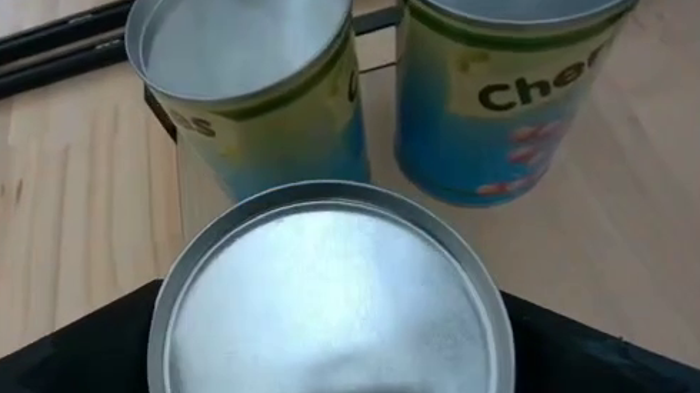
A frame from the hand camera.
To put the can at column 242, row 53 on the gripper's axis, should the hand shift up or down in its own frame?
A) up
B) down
A
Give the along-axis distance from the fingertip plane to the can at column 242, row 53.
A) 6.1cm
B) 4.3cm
B
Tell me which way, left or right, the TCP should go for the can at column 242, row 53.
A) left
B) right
A
